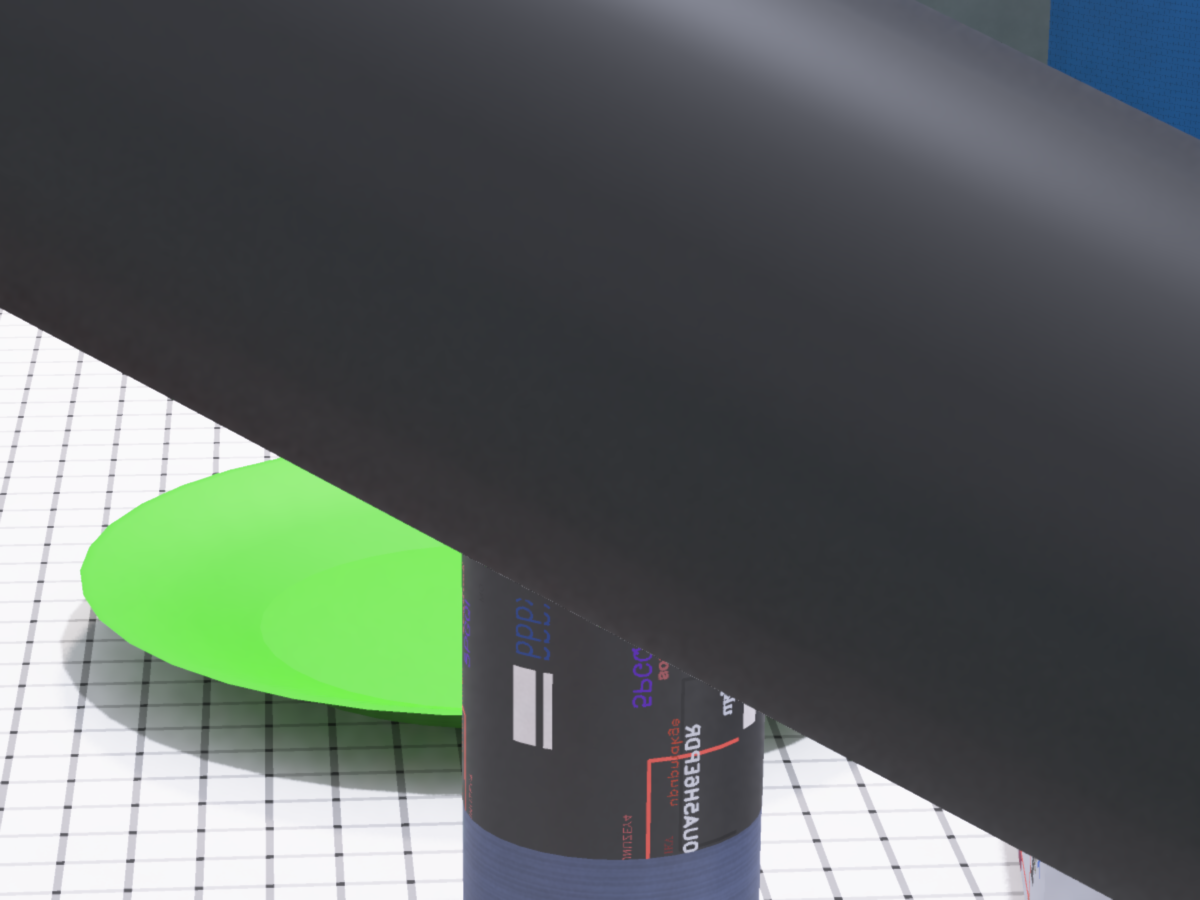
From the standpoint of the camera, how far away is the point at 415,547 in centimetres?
93.8

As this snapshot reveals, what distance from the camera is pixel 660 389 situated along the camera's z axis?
0.318 metres

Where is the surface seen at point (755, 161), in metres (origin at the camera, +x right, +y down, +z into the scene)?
(0.014, -0.027, 0.318)

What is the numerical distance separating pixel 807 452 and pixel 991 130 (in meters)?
0.036

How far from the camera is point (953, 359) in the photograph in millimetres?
312

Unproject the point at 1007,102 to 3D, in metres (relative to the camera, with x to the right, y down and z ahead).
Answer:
(0.039, -0.033, 0.327)

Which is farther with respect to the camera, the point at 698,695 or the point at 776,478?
the point at 698,695

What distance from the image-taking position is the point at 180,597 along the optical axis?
2.876 ft

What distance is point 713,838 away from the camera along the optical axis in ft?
2.181

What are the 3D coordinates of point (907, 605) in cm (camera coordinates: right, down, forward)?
(2.8, 1.4, 31.7)

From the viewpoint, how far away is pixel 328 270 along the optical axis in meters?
0.325

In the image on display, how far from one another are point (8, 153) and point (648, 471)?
7.0 cm

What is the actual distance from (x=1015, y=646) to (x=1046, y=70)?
0.202 ft

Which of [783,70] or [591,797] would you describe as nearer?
[783,70]

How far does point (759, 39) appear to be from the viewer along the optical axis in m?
0.325

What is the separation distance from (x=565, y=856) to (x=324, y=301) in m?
0.346

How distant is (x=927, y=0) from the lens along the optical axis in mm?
4143

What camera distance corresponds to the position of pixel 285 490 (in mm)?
946

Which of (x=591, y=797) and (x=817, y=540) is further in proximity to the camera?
(x=591, y=797)

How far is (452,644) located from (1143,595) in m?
0.567

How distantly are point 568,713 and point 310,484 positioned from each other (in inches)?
12.31
